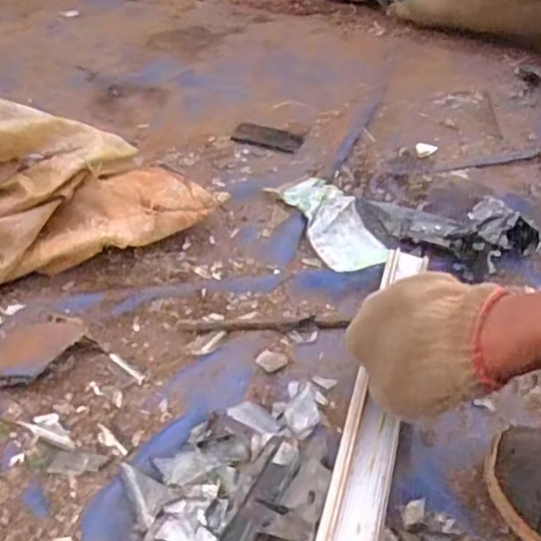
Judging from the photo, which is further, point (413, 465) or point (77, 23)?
point (77, 23)

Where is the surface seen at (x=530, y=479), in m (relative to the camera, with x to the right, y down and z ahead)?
(0.188, 0.149, 0.464)

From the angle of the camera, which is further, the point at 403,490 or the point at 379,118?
the point at 379,118

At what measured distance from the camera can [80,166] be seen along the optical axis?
604 mm

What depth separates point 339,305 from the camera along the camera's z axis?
63.6 centimetres

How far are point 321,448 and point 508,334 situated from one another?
0.20m

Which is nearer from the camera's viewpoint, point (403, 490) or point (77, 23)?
point (403, 490)

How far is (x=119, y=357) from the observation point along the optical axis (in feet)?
1.84

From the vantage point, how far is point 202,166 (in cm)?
79.3

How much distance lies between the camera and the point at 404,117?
0.95 meters

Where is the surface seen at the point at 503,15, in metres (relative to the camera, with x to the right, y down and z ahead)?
(0.452, -0.494, 1.142)

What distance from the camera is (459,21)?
1185 millimetres

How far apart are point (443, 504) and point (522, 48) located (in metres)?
1.00

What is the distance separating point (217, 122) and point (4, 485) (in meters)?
0.55

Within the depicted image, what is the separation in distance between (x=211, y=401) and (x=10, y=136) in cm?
32.3

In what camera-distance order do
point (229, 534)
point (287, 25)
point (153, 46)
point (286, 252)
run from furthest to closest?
point (287, 25) → point (153, 46) → point (286, 252) → point (229, 534)

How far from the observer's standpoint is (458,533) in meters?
0.47

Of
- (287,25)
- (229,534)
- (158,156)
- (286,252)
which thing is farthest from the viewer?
(287,25)

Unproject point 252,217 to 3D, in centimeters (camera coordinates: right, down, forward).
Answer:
(-2.2, -6.5, 72.8)

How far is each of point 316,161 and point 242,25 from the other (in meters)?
0.47

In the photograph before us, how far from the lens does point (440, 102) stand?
1.00m

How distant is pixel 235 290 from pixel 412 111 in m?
0.51

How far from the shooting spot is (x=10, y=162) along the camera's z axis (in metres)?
0.61
